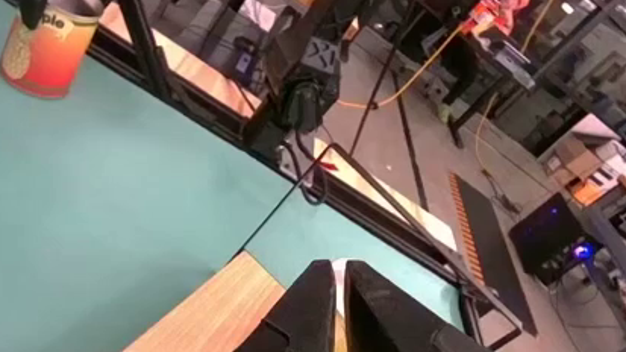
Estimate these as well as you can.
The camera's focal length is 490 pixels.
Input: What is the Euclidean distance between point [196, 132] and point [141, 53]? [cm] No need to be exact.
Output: approximately 11 cm
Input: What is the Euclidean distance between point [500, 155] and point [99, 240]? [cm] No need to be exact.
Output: approximately 523 cm
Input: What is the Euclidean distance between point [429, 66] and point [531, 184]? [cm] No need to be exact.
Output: approximately 166 cm
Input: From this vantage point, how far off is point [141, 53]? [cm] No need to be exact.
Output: approximately 56 cm
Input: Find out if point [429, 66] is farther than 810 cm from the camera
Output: no
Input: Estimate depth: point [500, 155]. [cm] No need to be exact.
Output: approximately 517 cm
